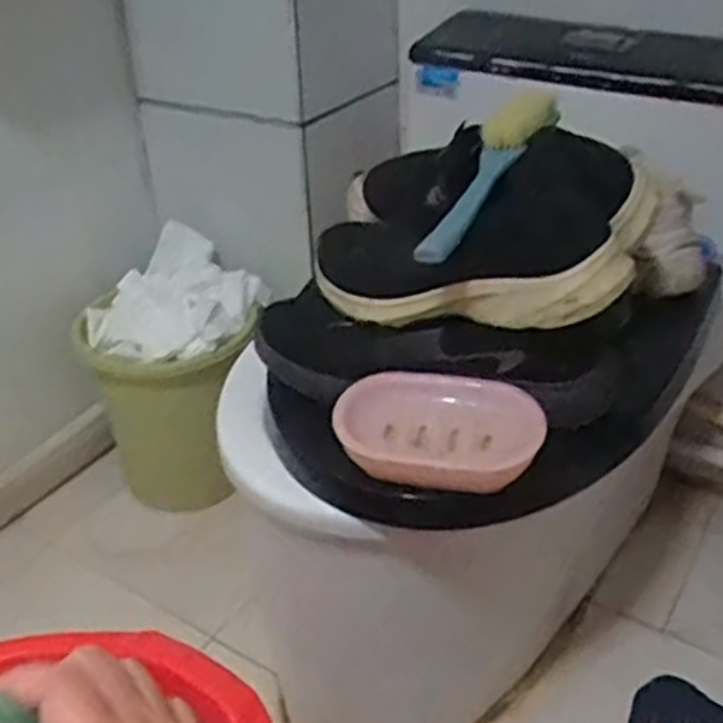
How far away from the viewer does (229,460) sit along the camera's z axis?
2.304 ft

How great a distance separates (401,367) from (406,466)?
0.320 feet

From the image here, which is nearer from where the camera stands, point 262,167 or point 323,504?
point 323,504

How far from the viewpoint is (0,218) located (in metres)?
1.058

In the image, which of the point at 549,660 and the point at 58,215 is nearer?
the point at 549,660

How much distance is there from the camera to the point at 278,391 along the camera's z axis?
702 millimetres

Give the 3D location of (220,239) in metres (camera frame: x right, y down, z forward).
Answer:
(-0.206, -0.177, 1.247)

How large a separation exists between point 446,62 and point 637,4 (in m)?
0.316

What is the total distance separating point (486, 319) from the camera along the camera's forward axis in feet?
2.087

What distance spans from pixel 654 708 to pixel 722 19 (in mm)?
832

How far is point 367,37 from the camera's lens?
1297mm

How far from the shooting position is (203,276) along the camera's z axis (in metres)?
1.201

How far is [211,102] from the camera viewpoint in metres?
1.135

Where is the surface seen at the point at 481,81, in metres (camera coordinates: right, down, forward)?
(0.134, -0.312, 0.957)

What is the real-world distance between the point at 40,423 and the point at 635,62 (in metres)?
0.871

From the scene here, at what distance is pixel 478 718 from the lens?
964 mm

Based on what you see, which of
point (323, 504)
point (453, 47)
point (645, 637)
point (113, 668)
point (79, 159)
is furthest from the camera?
point (79, 159)

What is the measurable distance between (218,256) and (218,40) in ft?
1.036

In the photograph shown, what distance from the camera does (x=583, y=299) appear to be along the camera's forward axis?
591 mm

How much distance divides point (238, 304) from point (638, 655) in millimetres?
662

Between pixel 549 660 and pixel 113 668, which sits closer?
pixel 113 668

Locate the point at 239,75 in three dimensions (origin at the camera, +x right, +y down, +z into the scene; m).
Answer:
(-0.156, -0.366, 1.092)

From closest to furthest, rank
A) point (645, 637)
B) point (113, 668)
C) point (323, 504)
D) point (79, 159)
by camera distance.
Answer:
point (113, 668) < point (323, 504) < point (645, 637) < point (79, 159)
